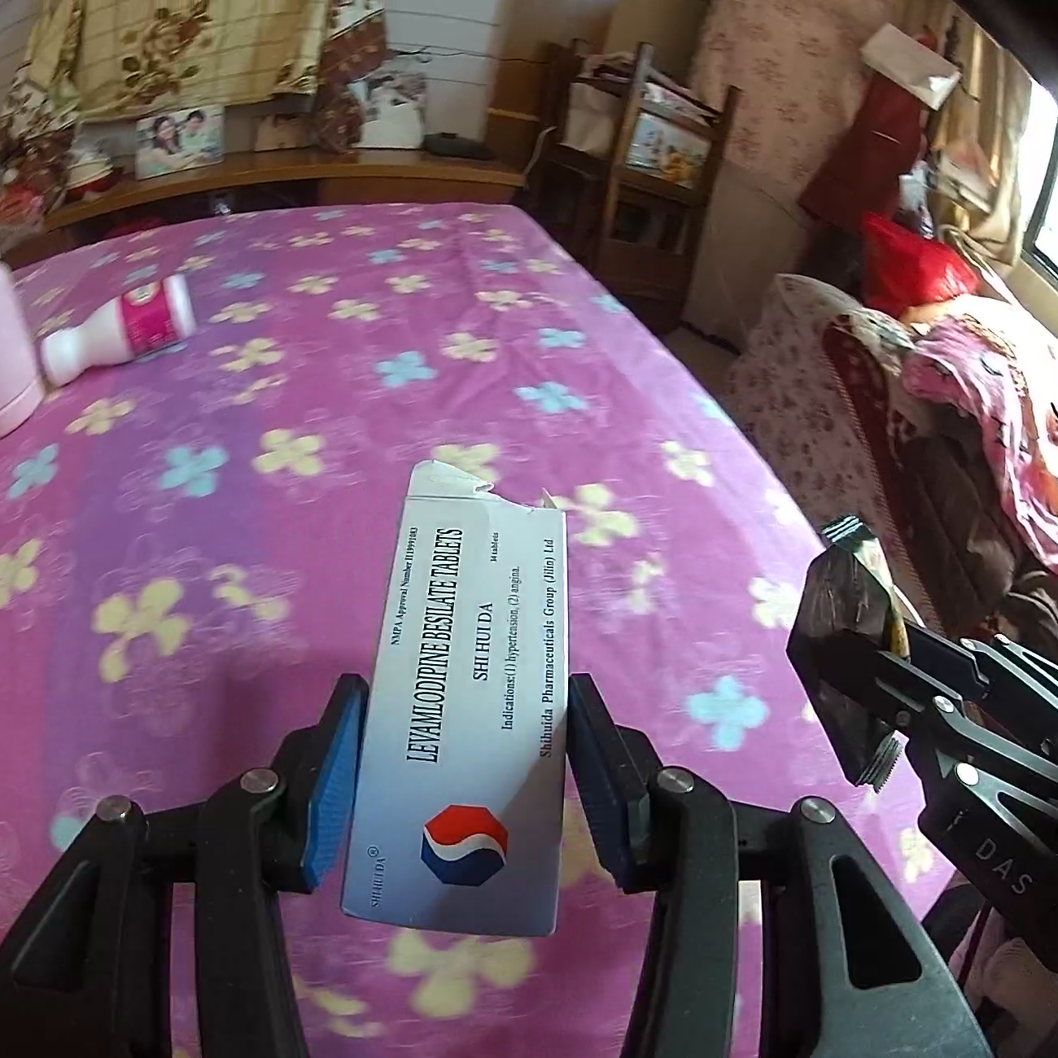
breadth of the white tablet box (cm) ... 4.5
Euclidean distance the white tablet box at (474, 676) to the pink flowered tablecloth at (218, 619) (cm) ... 12.1
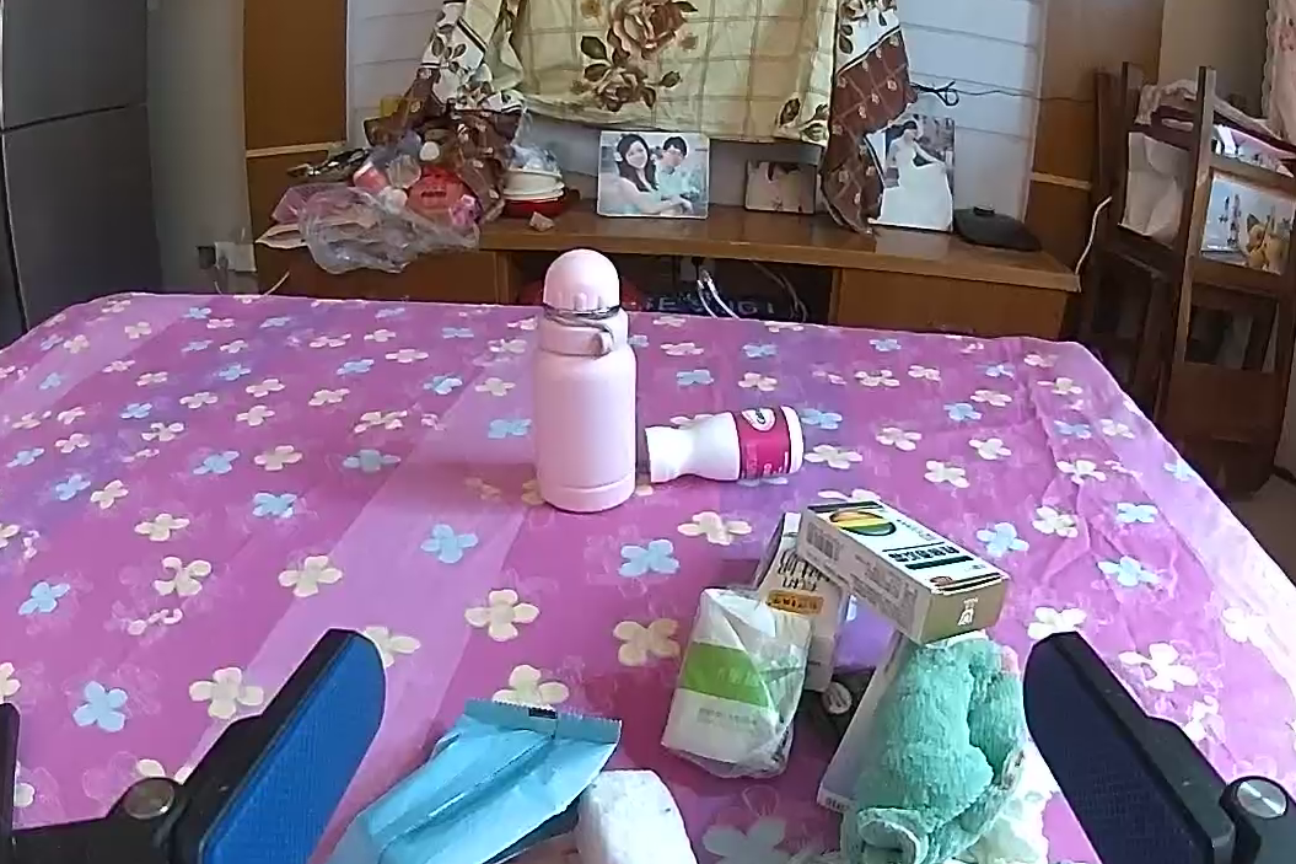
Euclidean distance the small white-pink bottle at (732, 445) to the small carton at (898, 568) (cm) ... 21.7
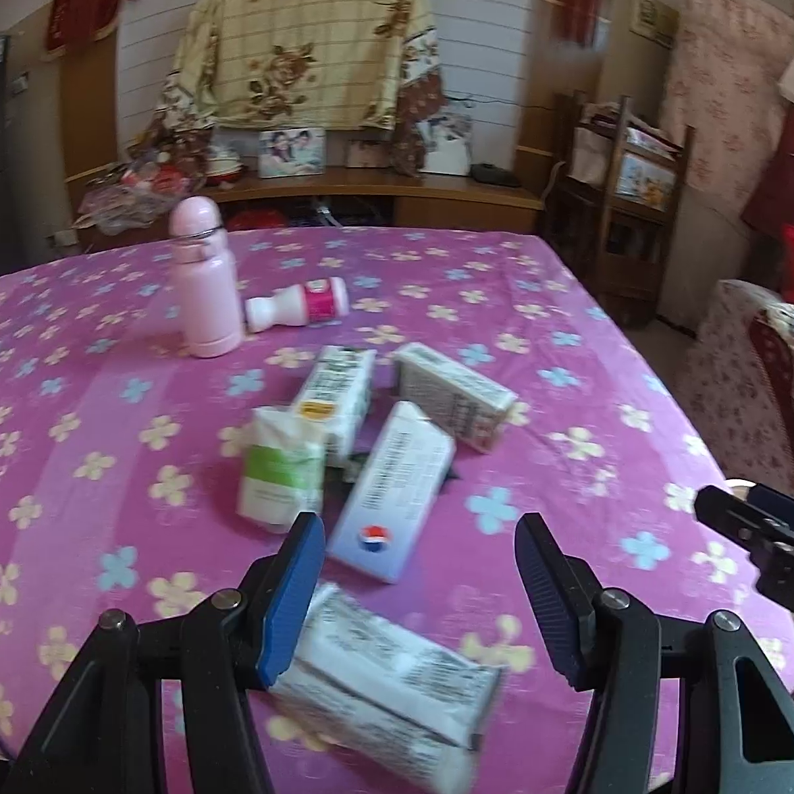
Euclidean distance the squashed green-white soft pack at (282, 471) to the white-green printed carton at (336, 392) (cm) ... 7.9
